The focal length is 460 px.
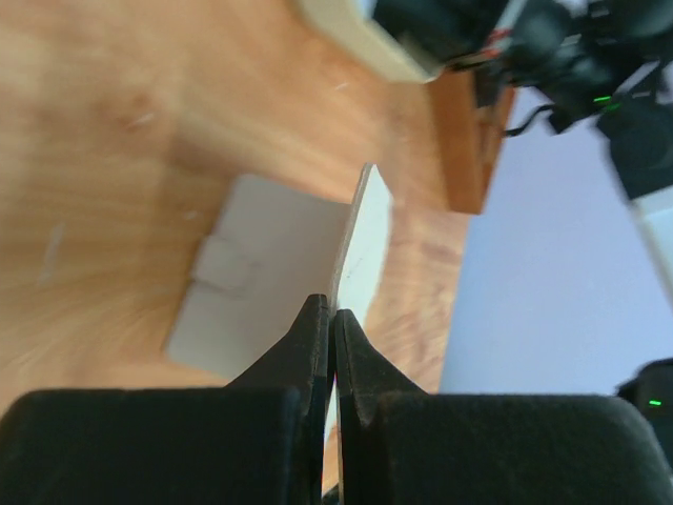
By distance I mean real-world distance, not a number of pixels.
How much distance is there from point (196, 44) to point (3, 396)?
0.166 m

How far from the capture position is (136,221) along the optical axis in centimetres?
19.9

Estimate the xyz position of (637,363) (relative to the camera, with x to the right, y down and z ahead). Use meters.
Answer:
(0.505, 0.186, 0.750)

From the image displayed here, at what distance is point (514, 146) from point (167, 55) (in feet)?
2.590

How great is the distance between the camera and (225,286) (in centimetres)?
23.0

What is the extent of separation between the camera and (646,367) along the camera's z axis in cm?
43.2

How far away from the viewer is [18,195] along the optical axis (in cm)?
15.5

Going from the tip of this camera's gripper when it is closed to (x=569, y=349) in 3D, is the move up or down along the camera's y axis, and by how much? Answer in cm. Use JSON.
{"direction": "down", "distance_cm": 15.3}

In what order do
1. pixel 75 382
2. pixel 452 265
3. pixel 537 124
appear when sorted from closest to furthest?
pixel 75 382 < pixel 452 265 < pixel 537 124

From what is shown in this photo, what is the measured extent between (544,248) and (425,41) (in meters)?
0.612

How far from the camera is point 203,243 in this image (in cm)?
23.7

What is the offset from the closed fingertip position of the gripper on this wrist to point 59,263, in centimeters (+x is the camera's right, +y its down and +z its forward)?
(-10.5, -1.6, 2.2)

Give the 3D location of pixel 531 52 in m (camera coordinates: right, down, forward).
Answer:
(0.137, -0.140, 0.316)

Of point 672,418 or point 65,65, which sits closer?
point 65,65

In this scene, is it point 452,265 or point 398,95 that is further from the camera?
point 452,265

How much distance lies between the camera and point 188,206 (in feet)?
0.737

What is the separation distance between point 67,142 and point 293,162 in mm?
151

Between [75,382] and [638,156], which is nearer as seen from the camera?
[75,382]

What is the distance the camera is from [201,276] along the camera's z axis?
23.2 cm

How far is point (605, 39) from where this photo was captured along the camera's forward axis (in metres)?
0.328

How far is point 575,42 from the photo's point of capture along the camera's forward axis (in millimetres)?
322

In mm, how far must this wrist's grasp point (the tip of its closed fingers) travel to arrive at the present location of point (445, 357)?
711

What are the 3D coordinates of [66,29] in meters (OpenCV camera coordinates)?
(-0.096, -0.079, 0.160)

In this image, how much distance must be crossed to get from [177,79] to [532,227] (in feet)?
2.523

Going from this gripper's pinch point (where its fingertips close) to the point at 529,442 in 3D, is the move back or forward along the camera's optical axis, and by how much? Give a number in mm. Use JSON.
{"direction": "back", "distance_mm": 117}

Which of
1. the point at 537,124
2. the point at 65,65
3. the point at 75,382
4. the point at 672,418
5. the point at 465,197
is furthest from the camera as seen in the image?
the point at 537,124

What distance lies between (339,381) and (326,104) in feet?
0.885
